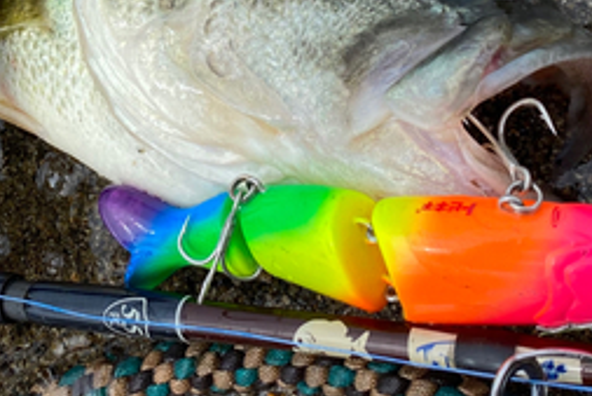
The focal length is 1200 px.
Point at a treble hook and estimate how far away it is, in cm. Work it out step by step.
Position in the image: (223, 240)
Edge pixels: (197, 301), (249, 176)
Span in the image = sqrt((249 - 197)^2 + (301 - 176)^2) = 135 px
True span ≈ 3.1 cm
Distance from the camera = focal length * true span / span in the image = 1200 * 3.1 / 135 = 27.6 cm
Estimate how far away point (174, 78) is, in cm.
28.9
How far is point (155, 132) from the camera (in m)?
0.297
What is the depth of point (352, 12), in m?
0.270
